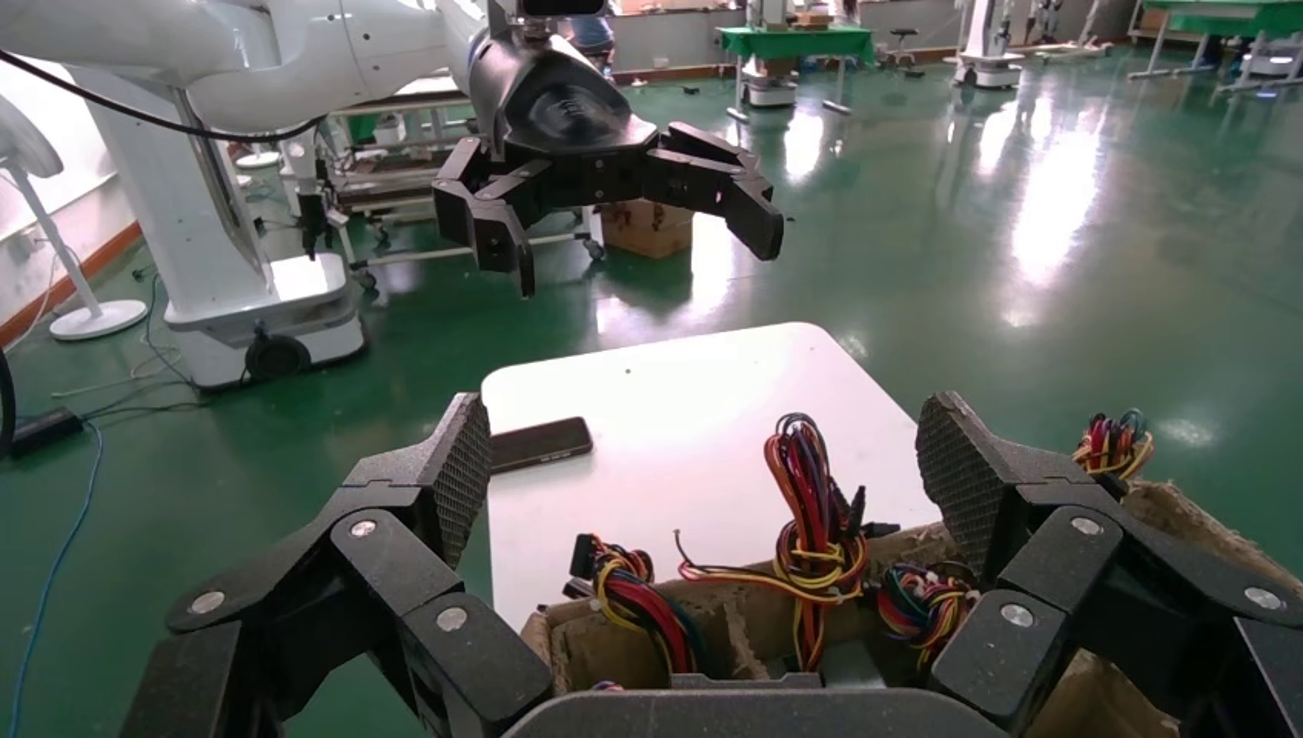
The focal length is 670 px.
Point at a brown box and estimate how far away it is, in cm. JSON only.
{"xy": [644, 226], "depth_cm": 312.7}
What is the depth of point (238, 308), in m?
2.115
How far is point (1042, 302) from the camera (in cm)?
281.6
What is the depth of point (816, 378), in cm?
103.3
